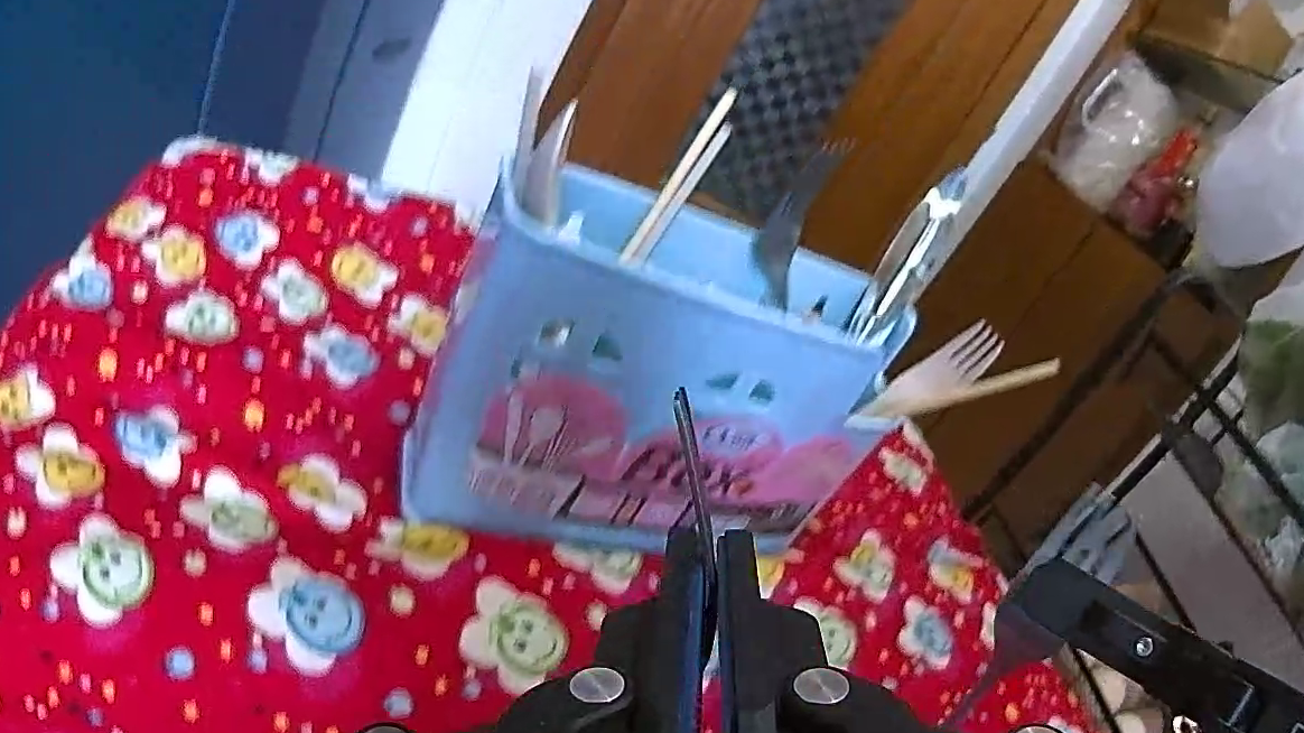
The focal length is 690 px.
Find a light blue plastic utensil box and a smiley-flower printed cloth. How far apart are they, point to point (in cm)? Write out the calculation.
Light blue plastic utensil box: at (547, 411), depth ~ 22.9 cm
Smiley-flower printed cloth: at (155, 583), depth ~ 15.9 cm
Difference in the image plane ~ 13.3 cm
Depth difference = 22.9 - 15.9 = 7.0 cm
Straight-line distance = sqrt(difference in the image plane**2 + depth difference**2) = sqrt(13.3**2 + 7.0**2) = 15.0 cm
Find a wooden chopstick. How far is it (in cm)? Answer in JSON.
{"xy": [708, 133], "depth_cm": 25.4}
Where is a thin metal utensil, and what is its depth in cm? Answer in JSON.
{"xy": [776, 244], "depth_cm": 28.3}
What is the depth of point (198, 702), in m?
0.146
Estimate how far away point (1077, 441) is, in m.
0.890
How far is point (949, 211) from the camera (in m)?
0.307
